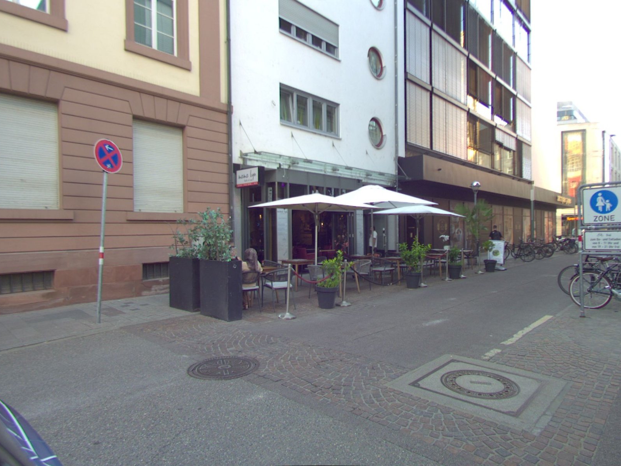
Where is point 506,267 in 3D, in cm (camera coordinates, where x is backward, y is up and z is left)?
(-1646, -146, -850)

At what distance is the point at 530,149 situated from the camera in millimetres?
31313

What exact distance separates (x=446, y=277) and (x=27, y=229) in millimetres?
11553

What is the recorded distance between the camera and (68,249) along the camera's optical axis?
8.10 meters

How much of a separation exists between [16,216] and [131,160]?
2437 millimetres

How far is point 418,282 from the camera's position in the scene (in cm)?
1017

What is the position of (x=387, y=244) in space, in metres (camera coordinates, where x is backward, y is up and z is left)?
(-16.95, -0.50, -3.41)

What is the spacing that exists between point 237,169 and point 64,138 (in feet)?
13.6

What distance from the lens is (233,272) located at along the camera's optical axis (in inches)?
262

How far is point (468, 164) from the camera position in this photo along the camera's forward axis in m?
22.6

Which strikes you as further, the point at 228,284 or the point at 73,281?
the point at 73,281

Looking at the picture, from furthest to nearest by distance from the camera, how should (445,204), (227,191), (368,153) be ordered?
(445,204)
(368,153)
(227,191)

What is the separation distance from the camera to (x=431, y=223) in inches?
734

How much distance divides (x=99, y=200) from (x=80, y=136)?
1.32 metres

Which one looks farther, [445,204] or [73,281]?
[445,204]

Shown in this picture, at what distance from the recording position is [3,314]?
7.31 m

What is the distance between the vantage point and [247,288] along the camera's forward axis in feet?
23.7

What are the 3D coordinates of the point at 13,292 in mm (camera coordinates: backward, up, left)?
(-7530, -1090, 5597)

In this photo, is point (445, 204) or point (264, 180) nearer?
point (264, 180)

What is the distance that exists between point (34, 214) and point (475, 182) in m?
16.0

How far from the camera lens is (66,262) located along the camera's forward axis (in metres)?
8.05

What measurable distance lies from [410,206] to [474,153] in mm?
13196

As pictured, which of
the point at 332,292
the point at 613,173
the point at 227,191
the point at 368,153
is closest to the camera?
the point at 332,292
